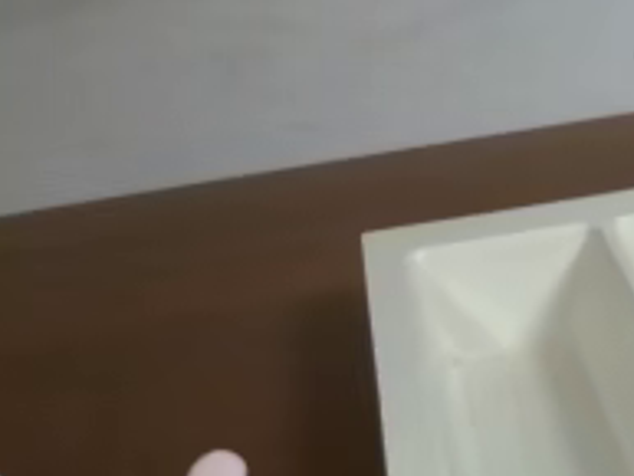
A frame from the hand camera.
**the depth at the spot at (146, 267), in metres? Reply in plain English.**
Looking through the camera, the spot at (146, 267) is about 0.553m away.

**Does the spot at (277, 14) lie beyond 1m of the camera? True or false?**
False.

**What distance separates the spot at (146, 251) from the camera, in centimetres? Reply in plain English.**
The distance from the camera to the spot at (146, 251) is 56.9cm.

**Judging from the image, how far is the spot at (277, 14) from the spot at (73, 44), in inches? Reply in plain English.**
Measured in 3D, the distance from the spot at (277, 14) to the spot at (73, 44) is 4.5in.

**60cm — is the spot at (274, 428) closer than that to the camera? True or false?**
True.

